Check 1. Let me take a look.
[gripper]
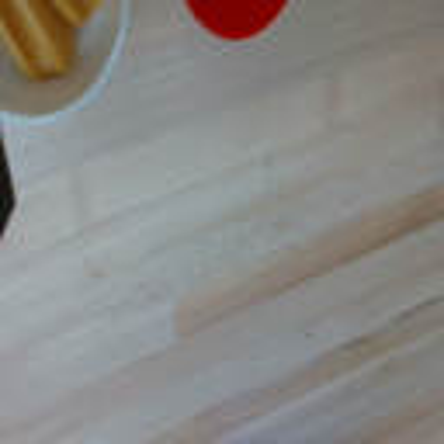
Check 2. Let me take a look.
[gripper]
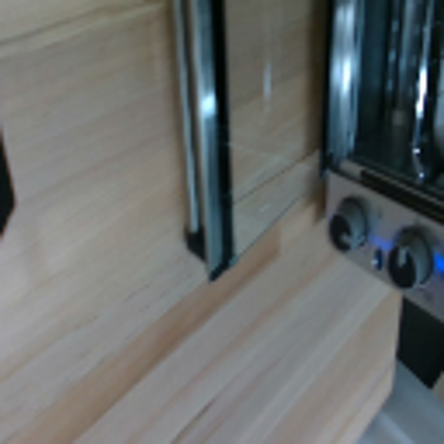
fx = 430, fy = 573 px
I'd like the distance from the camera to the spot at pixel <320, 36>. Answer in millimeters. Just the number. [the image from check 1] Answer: 335
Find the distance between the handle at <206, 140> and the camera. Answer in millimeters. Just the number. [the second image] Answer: 324
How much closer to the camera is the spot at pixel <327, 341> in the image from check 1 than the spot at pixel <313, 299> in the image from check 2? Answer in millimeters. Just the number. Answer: 97
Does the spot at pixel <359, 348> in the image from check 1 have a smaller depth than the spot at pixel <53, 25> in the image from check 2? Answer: no
